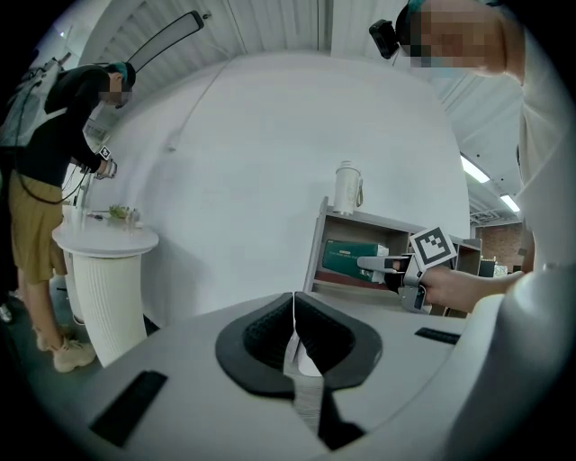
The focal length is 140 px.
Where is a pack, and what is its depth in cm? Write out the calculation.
Position in the image: (348, 259)
Edge pixels: (346, 275), (352, 241)
Size in pixels = sqrt((352 - 346)^2 + (275 - 241)^2) = 35 px
True size: about 8.3 cm
Distance = focal length * true size / size in pixels = 140 * 8.3 / 35 = 33.2 cm
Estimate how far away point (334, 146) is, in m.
0.564
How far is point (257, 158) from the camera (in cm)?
59.6
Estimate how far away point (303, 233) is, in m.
0.548
